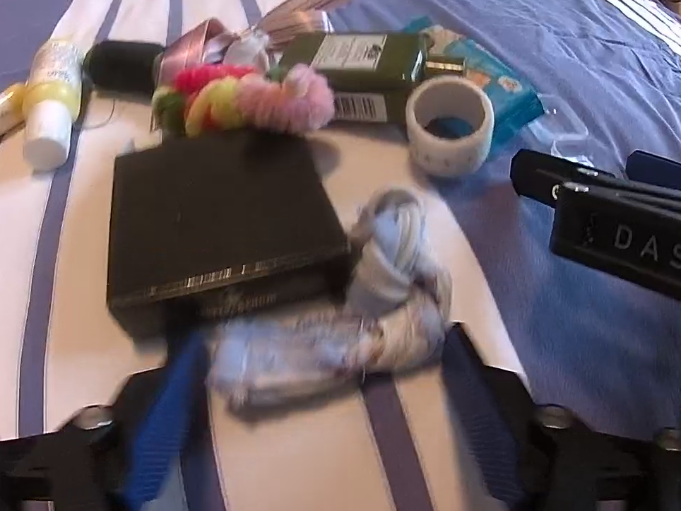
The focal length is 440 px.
From the camera's viewpoint, should the crumpled pale-blue wrapper be moved left or right to close the sideways gap to the yellow-white bottle seen at (54,104)?
left
If something is placed just left of the crumpled pale-blue wrapper in the picture, is it on the side of the crumpled pale-blue wrapper that faces the yellow-white bottle seen at (54,104)?
yes
To slide the black box seen at (221,220) to the nearest side edge of the photo, which way should it move, right or left?
left
With pixel columns counted from the left edge, is the black box seen at (221,220)'s column minus the centre column negative or positive?
negative
Suppose a lens blur is added that grows stronger with distance from the camera. Which of the yellow-white bottle seen at (54,104) or the crumpled pale-blue wrapper would be less blurred?
the crumpled pale-blue wrapper
